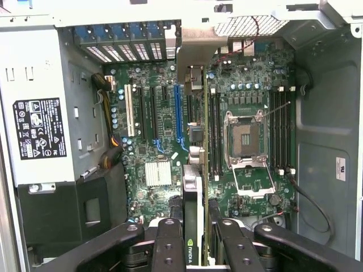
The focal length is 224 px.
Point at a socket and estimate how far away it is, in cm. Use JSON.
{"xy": [245, 139], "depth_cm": 39.3}
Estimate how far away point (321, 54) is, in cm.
31.6
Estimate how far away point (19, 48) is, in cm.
22.9
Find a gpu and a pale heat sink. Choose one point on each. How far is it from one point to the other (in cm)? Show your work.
Gpu: pixel (192, 193), depth: about 12.9 cm
Pale heat sink: pixel (157, 173), depth: about 39.2 cm
Gap across the image: about 5.5 cm
Depth gap = 39.2 - 12.9 = 26.3 cm
Straight-line distance = sqrt(gap across the image^2 + depth gap^2) = sqrt(5.5^2 + 26.3^2) = 26.9 cm
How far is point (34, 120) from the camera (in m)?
0.238
